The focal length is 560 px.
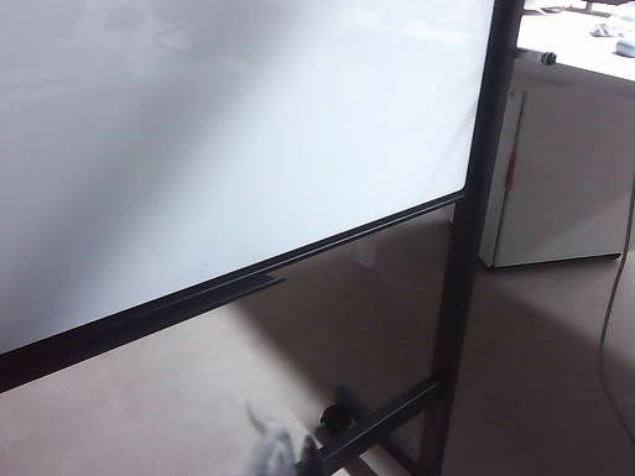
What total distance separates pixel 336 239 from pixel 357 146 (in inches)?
4.18

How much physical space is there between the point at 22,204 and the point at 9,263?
0.047m

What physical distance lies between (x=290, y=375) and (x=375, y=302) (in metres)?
0.376

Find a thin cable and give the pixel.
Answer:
(630, 219)

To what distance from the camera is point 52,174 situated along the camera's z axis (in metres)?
0.416

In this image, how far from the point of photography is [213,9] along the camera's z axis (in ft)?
1.413

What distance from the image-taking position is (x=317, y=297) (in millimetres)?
1656

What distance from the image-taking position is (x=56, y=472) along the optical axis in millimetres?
1145

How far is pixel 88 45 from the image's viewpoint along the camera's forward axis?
0.392 metres

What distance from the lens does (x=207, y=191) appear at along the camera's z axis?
49.6cm

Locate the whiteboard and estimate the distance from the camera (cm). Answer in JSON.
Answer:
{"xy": [190, 120], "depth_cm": 45.9}

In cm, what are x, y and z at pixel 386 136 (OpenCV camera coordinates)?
(7.5, -10.9, 60.0)

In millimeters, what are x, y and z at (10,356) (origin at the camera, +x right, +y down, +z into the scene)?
(-236, 91, 449)

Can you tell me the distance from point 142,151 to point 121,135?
0.83 inches

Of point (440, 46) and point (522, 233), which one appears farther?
point (522, 233)

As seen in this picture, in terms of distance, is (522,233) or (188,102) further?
(522,233)

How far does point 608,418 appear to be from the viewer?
124.9cm

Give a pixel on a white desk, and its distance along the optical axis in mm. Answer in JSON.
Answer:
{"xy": [584, 145], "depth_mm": 1635}

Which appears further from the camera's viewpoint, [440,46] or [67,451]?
[67,451]

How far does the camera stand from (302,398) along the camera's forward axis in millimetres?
1315
